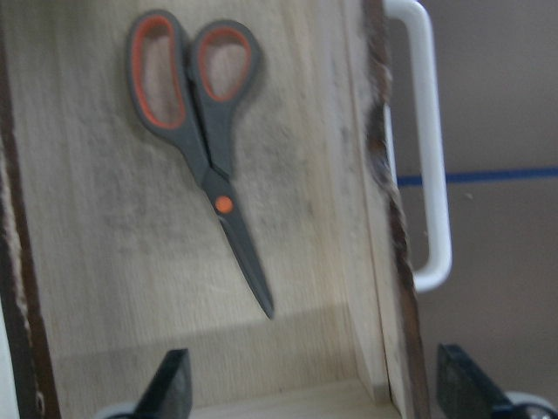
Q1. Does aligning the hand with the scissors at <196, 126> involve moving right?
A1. Nope

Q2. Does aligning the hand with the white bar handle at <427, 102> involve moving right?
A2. Yep

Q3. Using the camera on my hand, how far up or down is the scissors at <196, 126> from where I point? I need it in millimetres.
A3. 99 up

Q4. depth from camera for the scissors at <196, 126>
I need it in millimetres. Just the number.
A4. 239

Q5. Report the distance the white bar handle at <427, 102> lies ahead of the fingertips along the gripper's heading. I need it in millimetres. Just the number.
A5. 70

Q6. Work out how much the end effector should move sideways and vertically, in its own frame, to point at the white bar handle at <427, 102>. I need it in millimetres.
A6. 66 right, 109 up

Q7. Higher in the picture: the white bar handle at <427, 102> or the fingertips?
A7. The white bar handle at <427, 102>

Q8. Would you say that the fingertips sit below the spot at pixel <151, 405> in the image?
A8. Nope

